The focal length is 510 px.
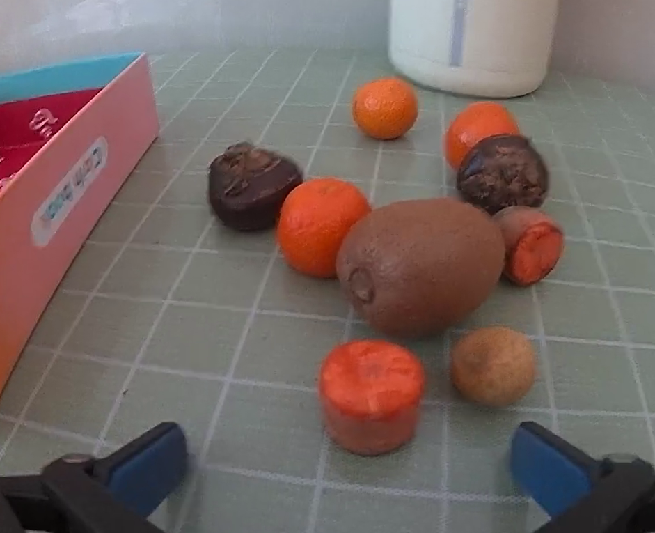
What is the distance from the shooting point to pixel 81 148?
0.230m

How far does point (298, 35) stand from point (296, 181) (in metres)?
0.311

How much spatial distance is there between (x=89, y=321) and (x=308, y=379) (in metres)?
0.096

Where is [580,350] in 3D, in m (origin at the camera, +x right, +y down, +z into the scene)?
(0.095, 0.030, 0.175)

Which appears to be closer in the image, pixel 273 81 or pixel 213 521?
pixel 213 521

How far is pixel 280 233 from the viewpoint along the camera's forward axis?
203 mm

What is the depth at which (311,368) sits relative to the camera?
6.90 inches

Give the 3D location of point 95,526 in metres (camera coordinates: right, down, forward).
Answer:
(-0.034, 0.036, 0.062)

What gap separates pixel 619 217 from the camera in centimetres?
24.4

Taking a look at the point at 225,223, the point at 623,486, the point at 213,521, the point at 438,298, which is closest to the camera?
the point at 623,486

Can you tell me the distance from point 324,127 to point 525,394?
0.223 meters

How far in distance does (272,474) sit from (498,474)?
67 mm

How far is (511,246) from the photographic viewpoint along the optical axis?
0.627 ft

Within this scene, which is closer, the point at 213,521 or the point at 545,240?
the point at 213,521

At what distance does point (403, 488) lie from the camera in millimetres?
138

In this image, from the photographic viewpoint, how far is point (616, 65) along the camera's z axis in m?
0.426

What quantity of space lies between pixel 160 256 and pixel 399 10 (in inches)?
10.26

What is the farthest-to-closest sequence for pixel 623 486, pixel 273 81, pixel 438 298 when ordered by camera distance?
pixel 273 81 → pixel 438 298 → pixel 623 486

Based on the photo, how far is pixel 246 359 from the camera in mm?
179

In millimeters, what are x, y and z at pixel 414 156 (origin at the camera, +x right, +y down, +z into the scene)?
(49, -63, 290)

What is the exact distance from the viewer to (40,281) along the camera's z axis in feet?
0.656

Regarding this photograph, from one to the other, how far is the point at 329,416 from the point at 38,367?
4.66 inches
